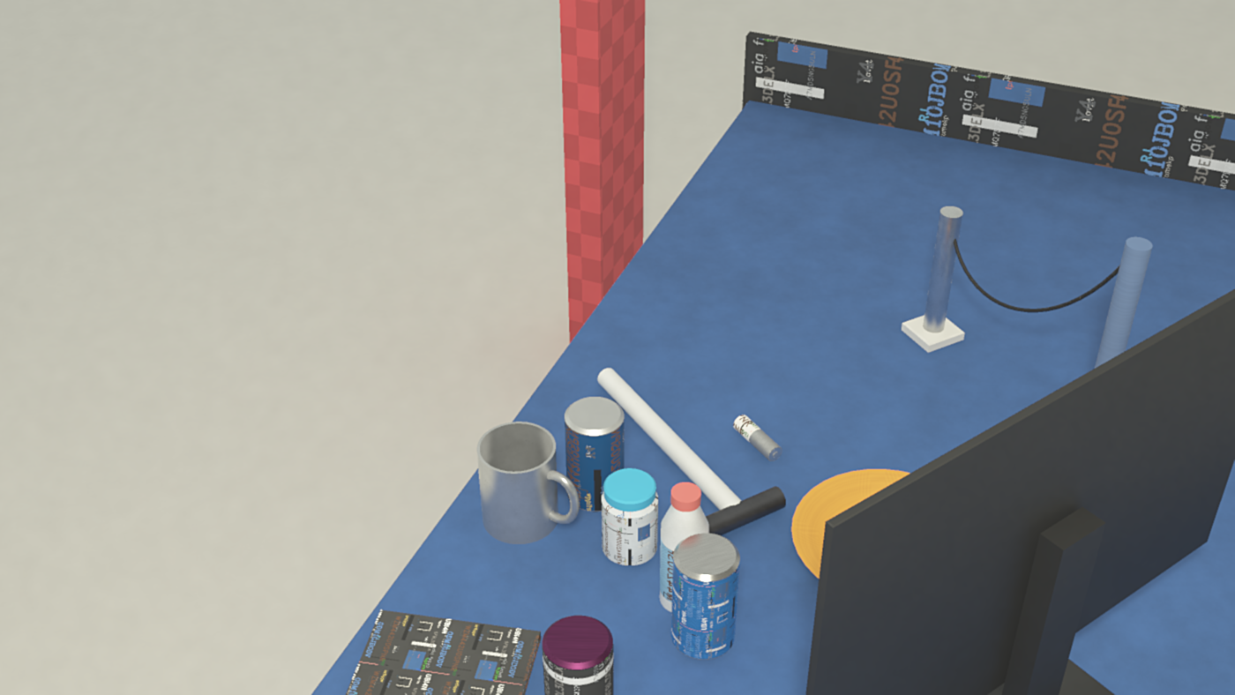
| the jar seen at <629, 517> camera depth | 5.0 feet |
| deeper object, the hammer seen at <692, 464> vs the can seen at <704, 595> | the hammer |
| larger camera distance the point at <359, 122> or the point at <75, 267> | the point at <359, 122> |
